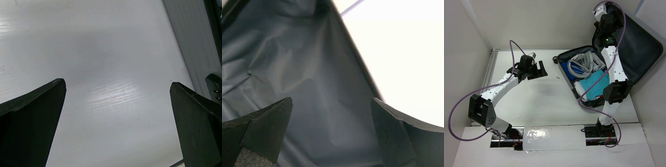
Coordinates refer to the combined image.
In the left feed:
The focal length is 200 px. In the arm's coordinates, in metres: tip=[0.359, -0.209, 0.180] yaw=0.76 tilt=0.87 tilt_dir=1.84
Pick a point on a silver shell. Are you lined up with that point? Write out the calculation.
Silver shell: at (179, 16)
Spot straight below the gripper: (67, 60)
Offset right in the image ≈ 0.179 m
Offset up in the image ≈ 0.070 m
Image right, in the arm's axes = (cos(yaw), sin(yaw)) = (cos(0.76), sin(0.76)) = (0.725, 0.689)
Image up, in the arm's axes = (-sin(yaw), cos(yaw)) = (-0.689, 0.725)
Move = offset right × image right + offset up × image up = 0.179 × (0.725, 0.689) + 0.070 × (-0.689, 0.725) = (0.082, 0.174) m
Target = tip + move = (0.359, -0.209) + (0.082, 0.174) = (0.441, -0.035) m
Distance to move = √(0.082² + 0.174²) = 0.192 m
Lined up (within 0.02 m)? 0.192 ≥ 0.02, so no
